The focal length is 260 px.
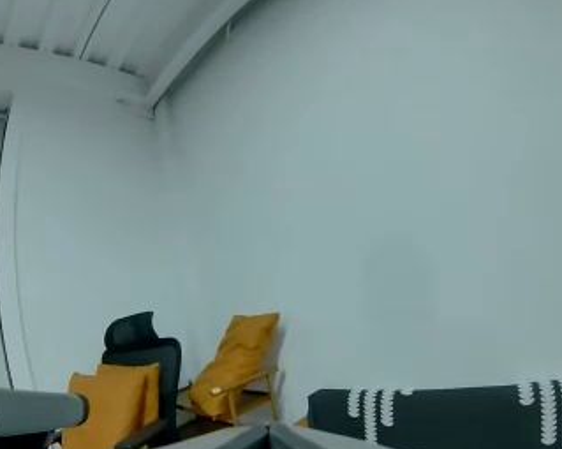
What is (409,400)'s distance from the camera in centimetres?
69.8

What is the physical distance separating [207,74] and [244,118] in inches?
23.63

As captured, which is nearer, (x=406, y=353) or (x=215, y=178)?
(x=406, y=353)

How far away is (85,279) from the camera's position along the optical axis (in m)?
1.157

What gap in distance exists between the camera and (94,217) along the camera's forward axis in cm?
132.2

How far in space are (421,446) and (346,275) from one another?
0.652 m

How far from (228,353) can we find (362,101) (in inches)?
45.18

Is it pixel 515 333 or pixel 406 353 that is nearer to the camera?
pixel 515 333

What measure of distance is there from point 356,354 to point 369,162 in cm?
71.3

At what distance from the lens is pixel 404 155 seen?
90.4 cm

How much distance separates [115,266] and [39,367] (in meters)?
0.646

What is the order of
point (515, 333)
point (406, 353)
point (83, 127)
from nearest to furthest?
1. point (515, 333)
2. point (406, 353)
3. point (83, 127)

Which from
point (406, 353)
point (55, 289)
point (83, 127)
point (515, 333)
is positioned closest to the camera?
point (515, 333)

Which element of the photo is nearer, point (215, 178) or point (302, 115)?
point (302, 115)

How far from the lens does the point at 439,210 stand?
80.7cm

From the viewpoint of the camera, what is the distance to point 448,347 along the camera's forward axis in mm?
703

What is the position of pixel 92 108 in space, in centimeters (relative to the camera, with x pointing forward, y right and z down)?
(156.2, -121.7, -84.0)

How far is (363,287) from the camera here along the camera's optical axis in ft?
3.022

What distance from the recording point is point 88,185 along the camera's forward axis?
1368 mm

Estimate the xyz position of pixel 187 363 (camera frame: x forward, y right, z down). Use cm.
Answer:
(137.6, -56.4, 80.8)

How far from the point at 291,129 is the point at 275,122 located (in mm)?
113

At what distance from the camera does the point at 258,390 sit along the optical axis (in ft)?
3.443

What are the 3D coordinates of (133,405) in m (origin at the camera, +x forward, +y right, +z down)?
(0.758, -0.567, 0.653)
